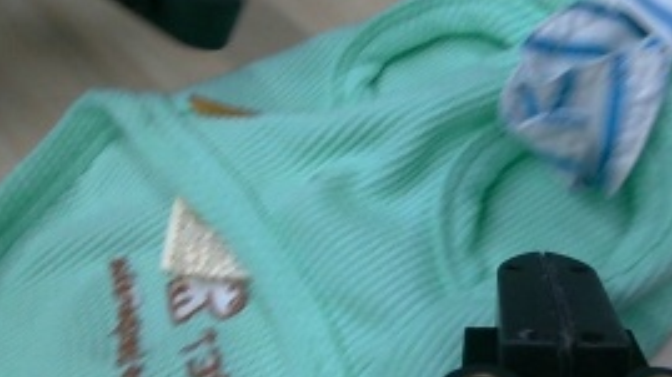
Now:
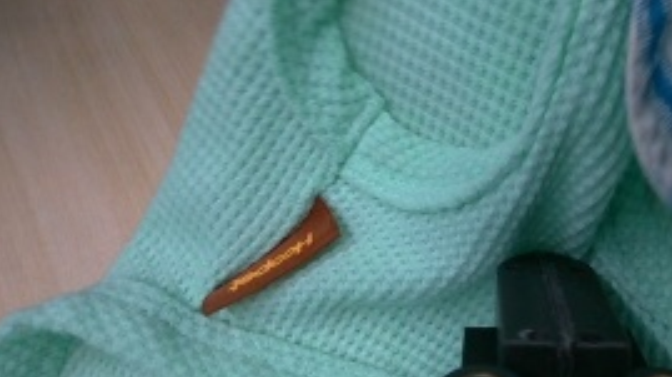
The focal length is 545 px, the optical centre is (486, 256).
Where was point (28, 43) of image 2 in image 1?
out of view
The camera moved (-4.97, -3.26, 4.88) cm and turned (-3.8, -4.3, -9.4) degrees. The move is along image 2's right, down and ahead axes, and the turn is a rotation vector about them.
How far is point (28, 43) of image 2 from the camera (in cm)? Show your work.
Same point in image 1: out of view, so can't triangulate
Estimated depth ~ 17.6 cm
